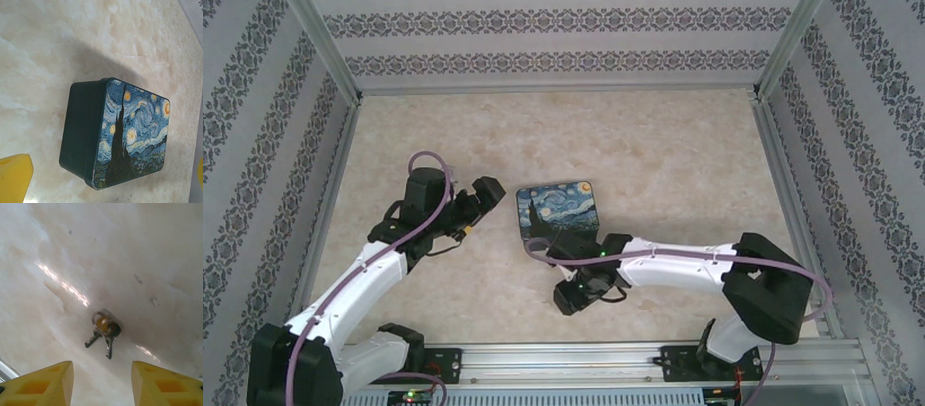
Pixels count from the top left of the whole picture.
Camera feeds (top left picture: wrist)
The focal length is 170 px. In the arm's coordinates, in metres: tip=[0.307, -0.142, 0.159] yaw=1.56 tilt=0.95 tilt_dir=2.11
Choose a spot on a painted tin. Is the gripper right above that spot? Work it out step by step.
Painted tin: pixel (129, 135)
Going straight down, the gripper lands at: (17, 131)
Error right in the image ~ 0.110 m
Error up in the image ~ -0.012 m
Image right, in the arm's axes = (cos(yaw), sin(yaw)) = (cos(1.56), sin(1.56)) = (0.011, 1.000)
Image up, in the arm's axes = (-sin(yaw), cos(yaw)) = (-1.000, 0.011)
Move = error right * image right + error up * image up = 0.110 * (0.011, 1.000) + (-0.012) * (-1.000, 0.011) = (0.013, 0.110) m
Goal = tip + move = (0.307, -0.142) + (0.013, 0.110) = (0.320, -0.032) m
Length of the move = sqrt(0.013**2 + 0.110**2) = 0.111 m
Lined up (within 0.02 m)? 0.111 >= 0.02, so no
